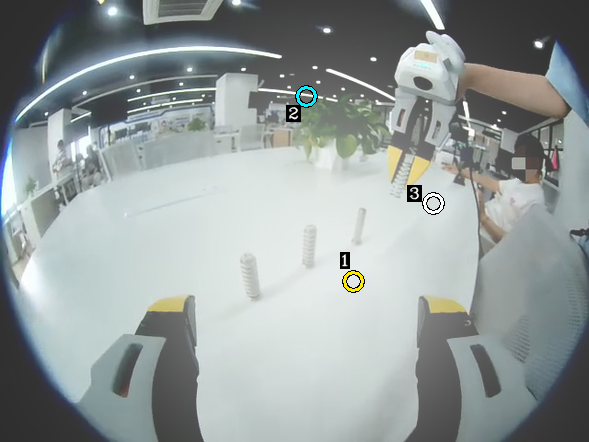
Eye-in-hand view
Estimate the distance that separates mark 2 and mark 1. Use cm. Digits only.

631.7

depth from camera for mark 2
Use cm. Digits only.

529.3

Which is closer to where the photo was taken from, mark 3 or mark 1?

mark 1

